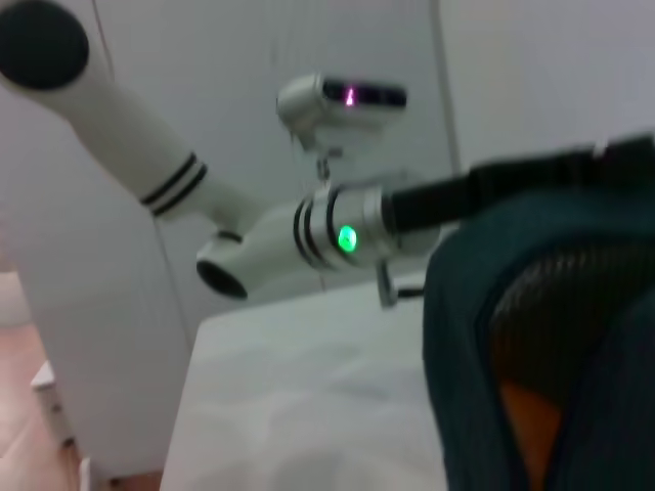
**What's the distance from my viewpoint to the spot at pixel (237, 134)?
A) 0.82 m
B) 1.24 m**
B) 1.24 m

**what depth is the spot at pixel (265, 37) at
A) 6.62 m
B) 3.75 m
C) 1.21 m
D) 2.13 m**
C) 1.21 m

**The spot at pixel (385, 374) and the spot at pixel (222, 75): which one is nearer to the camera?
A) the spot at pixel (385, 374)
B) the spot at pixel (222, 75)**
A) the spot at pixel (385, 374)

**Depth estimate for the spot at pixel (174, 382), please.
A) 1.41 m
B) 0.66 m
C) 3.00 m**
A) 1.41 m

